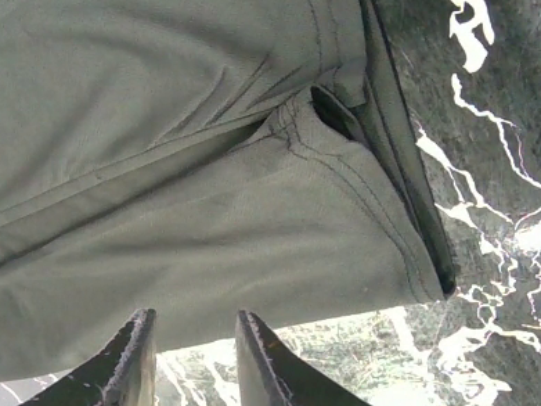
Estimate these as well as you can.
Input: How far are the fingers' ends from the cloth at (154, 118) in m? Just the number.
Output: 0.144
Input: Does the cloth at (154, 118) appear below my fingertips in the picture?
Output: no
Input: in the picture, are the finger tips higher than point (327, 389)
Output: yes
